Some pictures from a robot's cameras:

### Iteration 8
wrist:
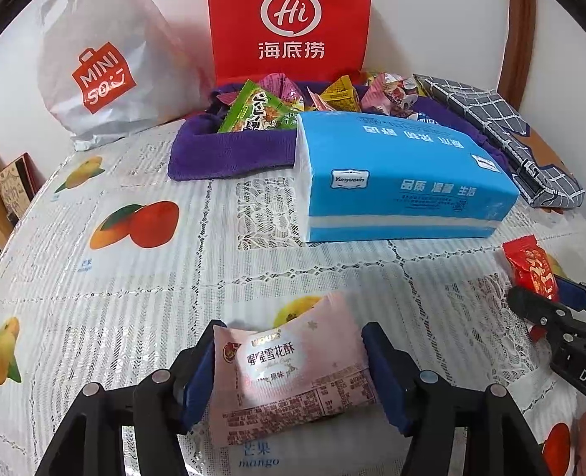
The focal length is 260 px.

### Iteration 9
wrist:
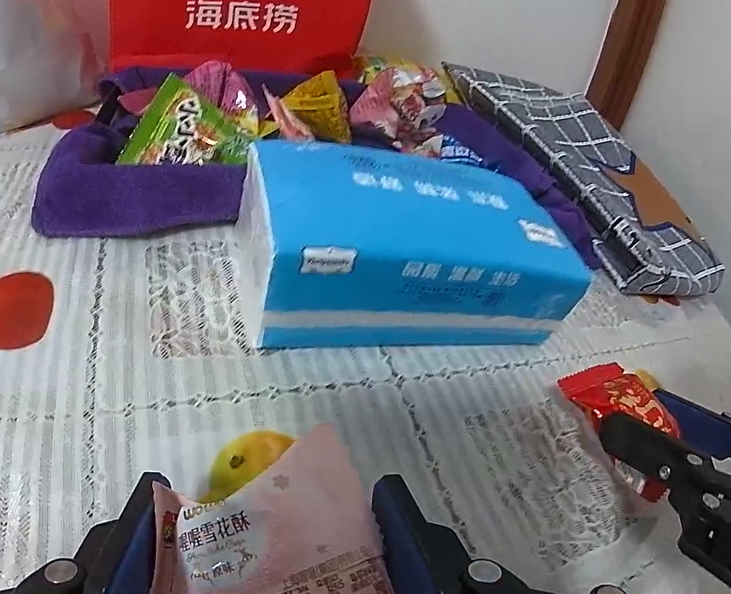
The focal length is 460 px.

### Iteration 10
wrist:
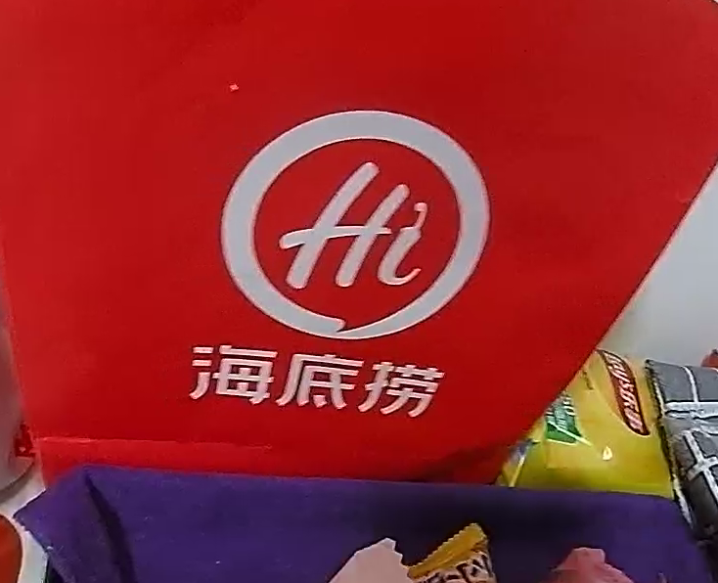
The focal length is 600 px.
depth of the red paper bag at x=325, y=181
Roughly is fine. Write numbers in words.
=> eighteen centimetres
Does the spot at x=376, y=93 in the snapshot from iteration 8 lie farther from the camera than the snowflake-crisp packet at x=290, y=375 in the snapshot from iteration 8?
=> yes
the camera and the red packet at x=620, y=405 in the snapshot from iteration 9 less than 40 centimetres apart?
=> yes
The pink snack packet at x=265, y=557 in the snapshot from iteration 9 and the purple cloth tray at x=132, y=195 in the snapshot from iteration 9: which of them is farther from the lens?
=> the purple cloth tray
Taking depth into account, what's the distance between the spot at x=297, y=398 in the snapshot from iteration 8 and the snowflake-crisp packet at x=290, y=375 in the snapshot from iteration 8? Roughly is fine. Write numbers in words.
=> one centimetre
